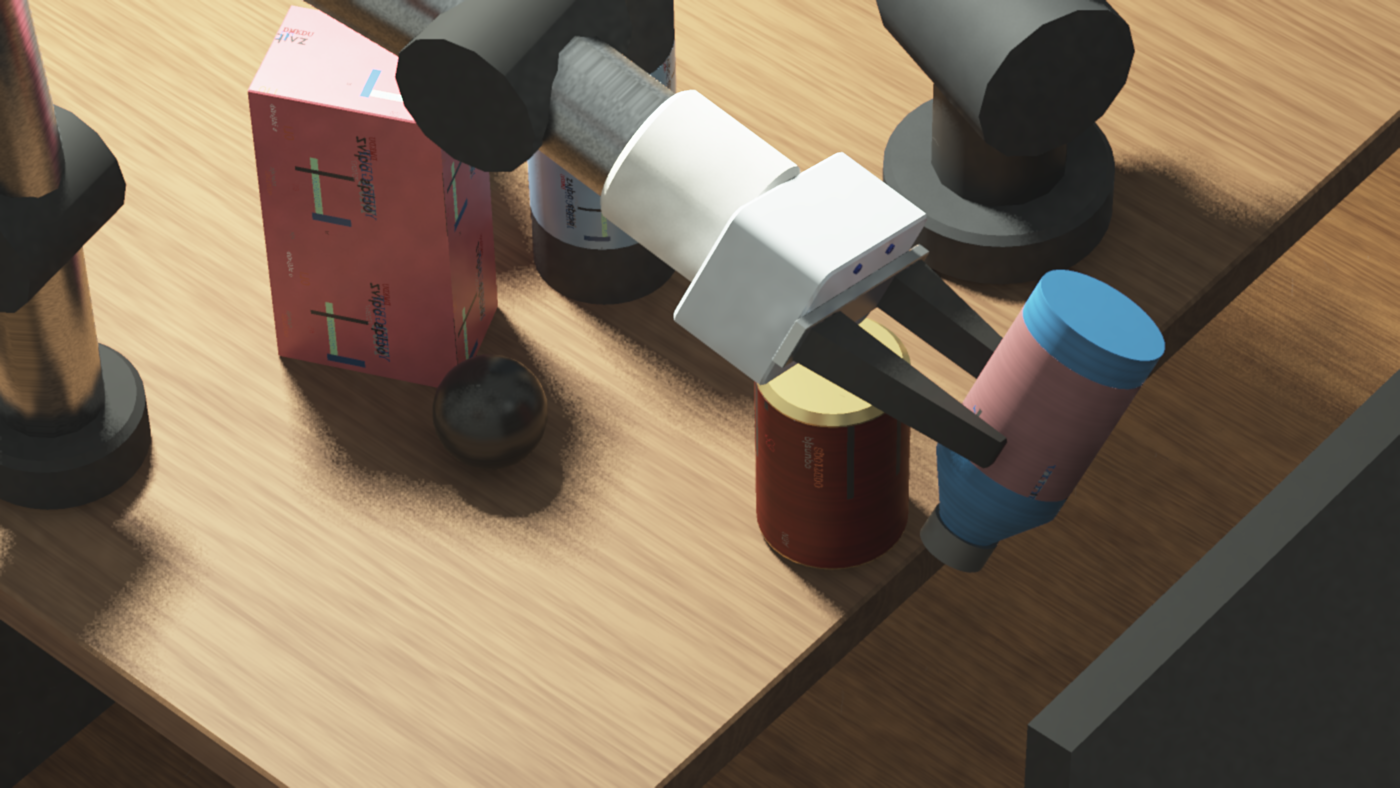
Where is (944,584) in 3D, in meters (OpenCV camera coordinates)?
(0.167, 0.130, 3.278)

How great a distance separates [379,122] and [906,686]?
1.044 metres

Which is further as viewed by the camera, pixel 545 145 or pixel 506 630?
pixel 506 630

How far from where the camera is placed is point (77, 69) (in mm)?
2561

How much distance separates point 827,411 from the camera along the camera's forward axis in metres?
2.232

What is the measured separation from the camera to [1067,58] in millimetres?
2347

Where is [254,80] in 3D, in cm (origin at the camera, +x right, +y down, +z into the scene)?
(-21.2, -14.9, 228.4)

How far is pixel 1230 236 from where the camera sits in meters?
2.461

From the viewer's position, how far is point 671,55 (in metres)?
2.345

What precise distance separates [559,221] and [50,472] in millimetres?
286

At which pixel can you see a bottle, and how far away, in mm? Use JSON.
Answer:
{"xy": [1042, 413], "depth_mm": 1913}

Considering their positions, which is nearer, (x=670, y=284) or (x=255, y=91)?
(x=255, y=91)

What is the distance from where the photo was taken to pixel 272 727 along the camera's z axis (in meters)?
2.249

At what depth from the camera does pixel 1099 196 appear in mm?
2434

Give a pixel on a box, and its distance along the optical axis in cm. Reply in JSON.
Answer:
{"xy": [364, 213], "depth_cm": 231.8}

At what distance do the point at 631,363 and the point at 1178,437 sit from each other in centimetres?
103.2

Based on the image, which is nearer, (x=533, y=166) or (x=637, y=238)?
(x=637, y=238)

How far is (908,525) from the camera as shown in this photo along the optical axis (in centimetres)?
232.9

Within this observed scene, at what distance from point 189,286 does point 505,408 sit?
220 mm
